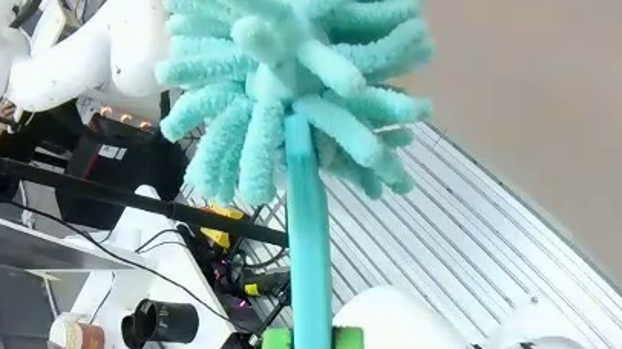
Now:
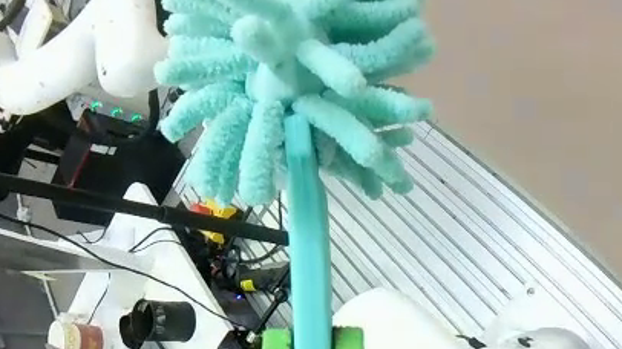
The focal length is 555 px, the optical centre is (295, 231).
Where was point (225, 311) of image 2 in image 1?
[228, 314]
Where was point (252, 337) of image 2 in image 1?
[254, 340]
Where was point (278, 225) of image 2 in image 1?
[282, 228]
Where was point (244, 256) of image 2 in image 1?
[249, 260]
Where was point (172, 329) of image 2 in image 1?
[174, 331]
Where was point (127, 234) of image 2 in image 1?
[133, 235]
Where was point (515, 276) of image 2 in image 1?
[519, 284]
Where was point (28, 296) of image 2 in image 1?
[29, 299]
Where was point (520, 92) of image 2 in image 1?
[527, 101]
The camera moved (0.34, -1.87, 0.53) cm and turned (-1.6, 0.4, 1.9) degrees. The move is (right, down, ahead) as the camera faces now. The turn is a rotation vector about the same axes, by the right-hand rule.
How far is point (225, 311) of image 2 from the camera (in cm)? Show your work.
Match in image 1: (228, 314)
Lens distortion: small
Corrected for the turn = (228, 314) rotated by (1.6, -0.4, -1.9) degrees = (227, 301)
Shift in y = 301 - 311 = -10 px
Pixels from centre = 301 - 231 = 70 px
Depth = (focal length * move down - pixels from centre * move ahead) / shift = (555 * (-1.87) - 70 * 0.53) / (-10) = (-1037.85 - 37.1) / (-10) = -1074.95 / (-10) = 107.5 cm
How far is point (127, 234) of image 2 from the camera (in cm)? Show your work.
Match in image 1: (133, 235)
Lens distortion: small
Corrected for the turn = (133, 235) rotated by (1.6, -0.4, -1.9) degrees = (129, 225)
Shift in y = 225 - 234 = -9 px, too small to triangulate
Depth ~ 123.8 cm
